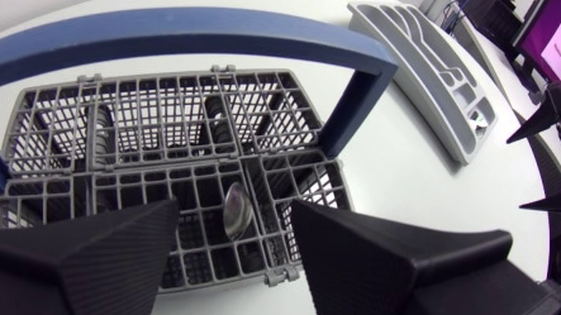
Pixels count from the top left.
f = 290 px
* **measured depth of pixel (36, 58):** 5.7 centimetres
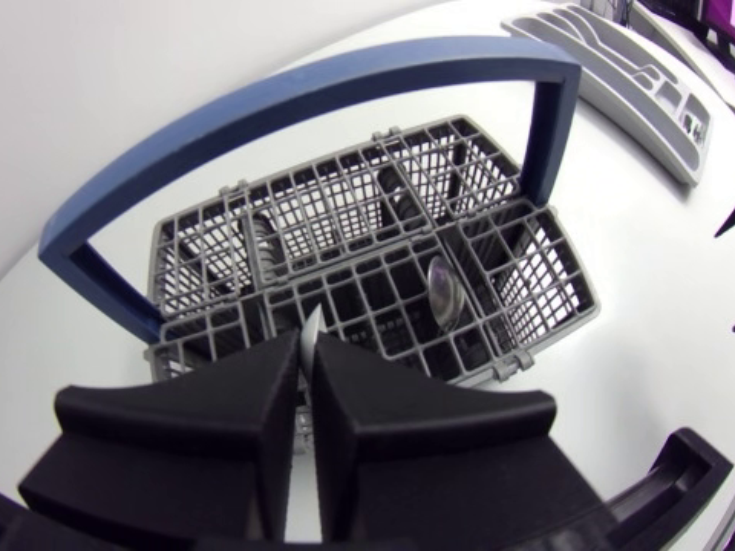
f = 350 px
* **measured depth of pixel (365, 31):** 49.6 centimetres
